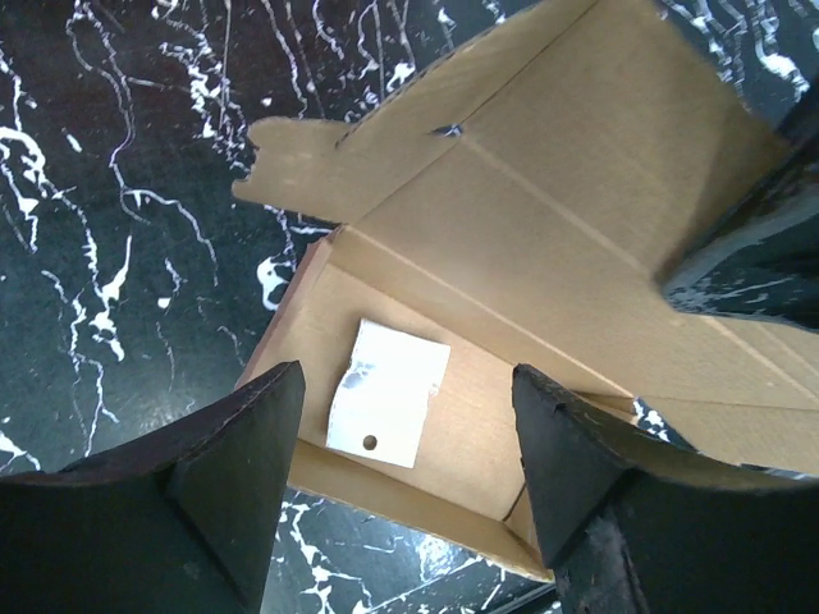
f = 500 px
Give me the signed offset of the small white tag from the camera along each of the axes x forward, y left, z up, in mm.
[256, 10, -35]
